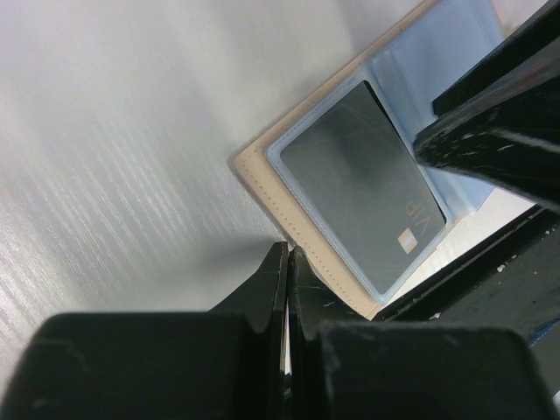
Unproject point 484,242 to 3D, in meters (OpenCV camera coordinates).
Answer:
(0.120, 0.019, 0.203)

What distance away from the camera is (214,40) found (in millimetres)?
130

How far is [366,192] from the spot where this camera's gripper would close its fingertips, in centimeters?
4.6

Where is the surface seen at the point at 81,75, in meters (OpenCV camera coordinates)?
(-0.069, -0.046, 0.116)

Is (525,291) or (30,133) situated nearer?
(30,133)

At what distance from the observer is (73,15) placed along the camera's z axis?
0.113 metres

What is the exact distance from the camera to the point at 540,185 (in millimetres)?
116

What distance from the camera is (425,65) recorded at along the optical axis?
0.525 ft

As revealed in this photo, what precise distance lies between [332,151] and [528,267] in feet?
0.539

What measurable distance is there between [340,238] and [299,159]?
41mm

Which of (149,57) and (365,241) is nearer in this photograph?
(149,57)

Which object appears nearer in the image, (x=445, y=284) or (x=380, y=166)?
(x=380, y=166)

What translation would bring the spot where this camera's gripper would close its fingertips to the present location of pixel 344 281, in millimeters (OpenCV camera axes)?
(27, 14, 12)

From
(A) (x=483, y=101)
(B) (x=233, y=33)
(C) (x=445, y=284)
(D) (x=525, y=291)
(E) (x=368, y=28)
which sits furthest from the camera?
(D) (x=525, y=291)

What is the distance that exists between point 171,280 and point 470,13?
0.623 ft

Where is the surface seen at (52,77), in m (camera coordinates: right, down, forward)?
(-0.078, -0.044, 0.113)

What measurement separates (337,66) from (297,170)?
5.0 centimetres

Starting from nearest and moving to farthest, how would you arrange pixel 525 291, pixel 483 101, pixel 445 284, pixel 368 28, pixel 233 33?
1. pixel 483 101
2. pixel 233 33
3. pixel 368 28
4. pixel 445 284
5. pixel 525 291

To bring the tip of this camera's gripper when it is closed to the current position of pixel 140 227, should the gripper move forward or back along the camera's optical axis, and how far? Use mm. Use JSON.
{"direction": "back", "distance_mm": 20}

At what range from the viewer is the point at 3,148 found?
0.362 feet

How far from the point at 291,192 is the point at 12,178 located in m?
0.099

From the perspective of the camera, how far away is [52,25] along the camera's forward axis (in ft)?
0.364

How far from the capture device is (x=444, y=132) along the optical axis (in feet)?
0.412

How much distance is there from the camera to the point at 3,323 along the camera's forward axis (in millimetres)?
117

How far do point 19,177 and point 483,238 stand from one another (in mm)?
227

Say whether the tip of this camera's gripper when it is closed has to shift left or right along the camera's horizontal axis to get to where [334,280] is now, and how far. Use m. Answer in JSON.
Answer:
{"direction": "right", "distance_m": 0.022}

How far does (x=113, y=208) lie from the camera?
125 millimetres
